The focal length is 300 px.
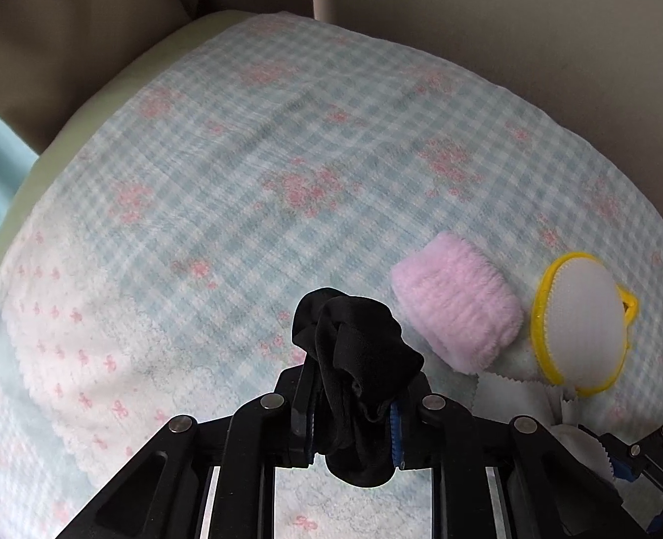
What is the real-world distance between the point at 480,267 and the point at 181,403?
205 millimetres

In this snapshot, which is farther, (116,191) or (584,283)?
(116,191)

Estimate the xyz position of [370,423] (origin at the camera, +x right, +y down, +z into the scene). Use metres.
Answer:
(0.010, 0.043, 0.078)

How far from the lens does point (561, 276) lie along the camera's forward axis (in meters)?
0.165

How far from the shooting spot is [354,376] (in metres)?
0.078

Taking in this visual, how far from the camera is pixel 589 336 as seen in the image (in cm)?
15.1

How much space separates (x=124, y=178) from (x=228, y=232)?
13.5 centimetres

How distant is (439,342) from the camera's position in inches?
6.19

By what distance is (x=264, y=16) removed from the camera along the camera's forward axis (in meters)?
0.292

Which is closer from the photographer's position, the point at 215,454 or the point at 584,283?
the point at 215,454

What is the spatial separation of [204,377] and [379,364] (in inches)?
5.77

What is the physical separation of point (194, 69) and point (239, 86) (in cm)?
8.0

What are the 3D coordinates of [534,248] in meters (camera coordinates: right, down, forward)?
(0.149, -0.016, 0.189)

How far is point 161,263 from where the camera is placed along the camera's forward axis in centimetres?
20.1

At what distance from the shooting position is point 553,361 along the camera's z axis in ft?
0.498

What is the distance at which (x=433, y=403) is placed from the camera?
74 millimetres

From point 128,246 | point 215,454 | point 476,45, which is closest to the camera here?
point 215,454

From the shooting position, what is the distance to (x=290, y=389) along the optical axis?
86 mm

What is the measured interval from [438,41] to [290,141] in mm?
369

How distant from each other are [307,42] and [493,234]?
27.5 cm

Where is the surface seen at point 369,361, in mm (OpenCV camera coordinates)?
(10, 24, 78)

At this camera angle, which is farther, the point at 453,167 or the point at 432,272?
the point at 453,167

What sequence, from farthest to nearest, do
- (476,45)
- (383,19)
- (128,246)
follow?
(383,19), (476,45), (128,246)
